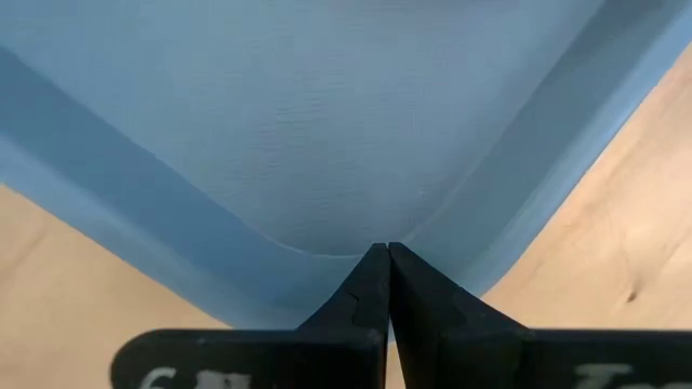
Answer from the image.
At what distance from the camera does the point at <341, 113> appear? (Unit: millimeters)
Roughly 114 mm.

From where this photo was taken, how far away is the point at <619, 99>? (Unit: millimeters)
It's about 107 mm away.

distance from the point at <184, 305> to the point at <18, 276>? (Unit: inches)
Estimated: 1.9 in.

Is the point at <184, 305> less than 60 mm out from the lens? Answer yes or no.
no

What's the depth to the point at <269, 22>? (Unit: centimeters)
Looks like 10.4 cm.

